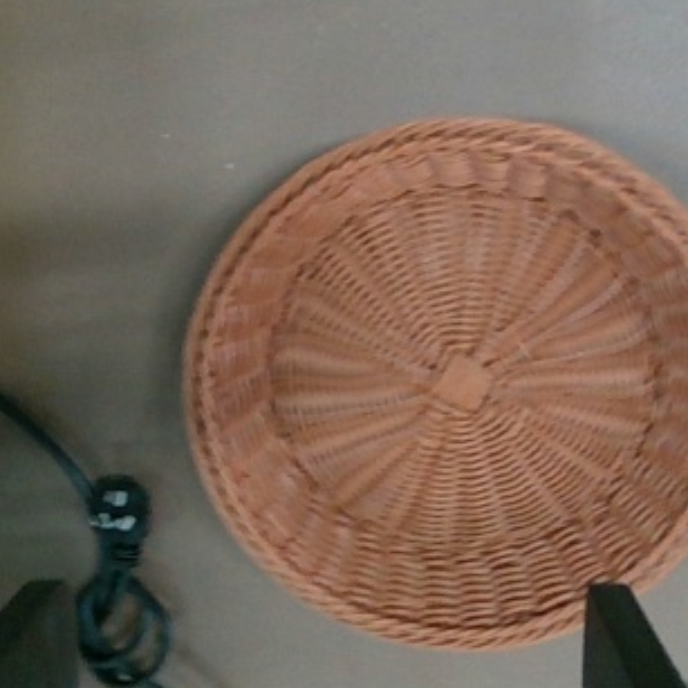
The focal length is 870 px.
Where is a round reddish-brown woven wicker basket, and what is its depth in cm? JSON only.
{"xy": [471, 384], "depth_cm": 49.4}
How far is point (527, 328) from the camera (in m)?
0.484
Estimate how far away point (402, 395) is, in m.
0.499
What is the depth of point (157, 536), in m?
0.544
